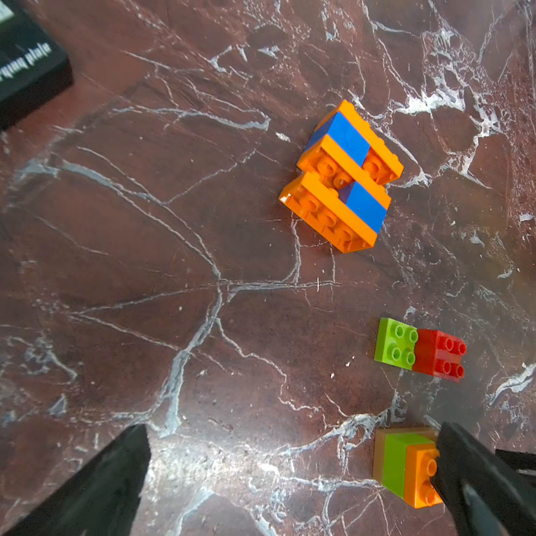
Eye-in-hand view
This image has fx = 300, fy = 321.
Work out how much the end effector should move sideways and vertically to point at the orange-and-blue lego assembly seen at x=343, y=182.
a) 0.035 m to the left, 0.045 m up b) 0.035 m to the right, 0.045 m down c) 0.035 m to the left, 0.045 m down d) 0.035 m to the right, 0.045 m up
d) 0.035 m to the right, 0.045 m up
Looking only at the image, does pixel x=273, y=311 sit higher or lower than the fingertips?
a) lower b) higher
b) higher
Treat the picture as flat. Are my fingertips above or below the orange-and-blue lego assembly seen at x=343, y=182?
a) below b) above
a) below
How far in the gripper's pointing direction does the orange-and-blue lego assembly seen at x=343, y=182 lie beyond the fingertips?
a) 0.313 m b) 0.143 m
b) 0.143 m
